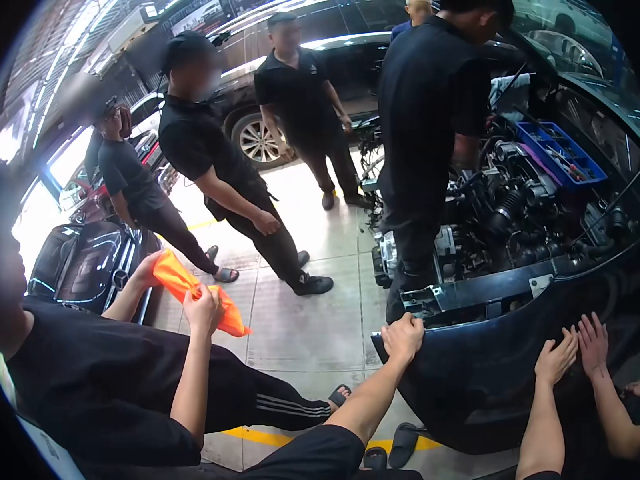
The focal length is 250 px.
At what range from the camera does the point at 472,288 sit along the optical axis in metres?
0.555

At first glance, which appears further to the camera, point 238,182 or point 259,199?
point 259,199

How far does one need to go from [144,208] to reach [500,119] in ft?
7.165

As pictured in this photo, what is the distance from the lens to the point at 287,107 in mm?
1351

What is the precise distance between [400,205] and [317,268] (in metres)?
1.090

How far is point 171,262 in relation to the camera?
22.77 inches

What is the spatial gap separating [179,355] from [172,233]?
1207mm

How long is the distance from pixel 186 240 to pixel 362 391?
1613 mm

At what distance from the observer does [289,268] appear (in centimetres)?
149.0

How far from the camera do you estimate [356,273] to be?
1.669 m

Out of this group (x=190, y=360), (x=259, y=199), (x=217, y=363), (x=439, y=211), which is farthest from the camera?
(x=259, y=199)

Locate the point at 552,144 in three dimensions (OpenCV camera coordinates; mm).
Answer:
(1071, -448, 681)

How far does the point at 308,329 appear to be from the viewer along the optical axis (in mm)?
1487

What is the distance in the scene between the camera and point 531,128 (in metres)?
0.794

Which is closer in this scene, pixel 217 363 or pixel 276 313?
pixel 217 363

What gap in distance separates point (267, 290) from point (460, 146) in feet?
5.273

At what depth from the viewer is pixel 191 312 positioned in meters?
0.472

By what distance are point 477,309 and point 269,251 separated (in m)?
1.052

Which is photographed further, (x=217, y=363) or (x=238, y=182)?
(x=238, y=182)

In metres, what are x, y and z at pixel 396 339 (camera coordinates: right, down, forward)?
(0.175, 0.235, 0.523)

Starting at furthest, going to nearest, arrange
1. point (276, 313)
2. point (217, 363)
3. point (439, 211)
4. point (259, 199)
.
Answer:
point (276, 313) > point (259, 199) > point (439, 211) > point (217, 363)

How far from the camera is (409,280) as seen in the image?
0.933 metres

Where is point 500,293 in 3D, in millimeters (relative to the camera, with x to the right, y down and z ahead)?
(479, 151, 518)
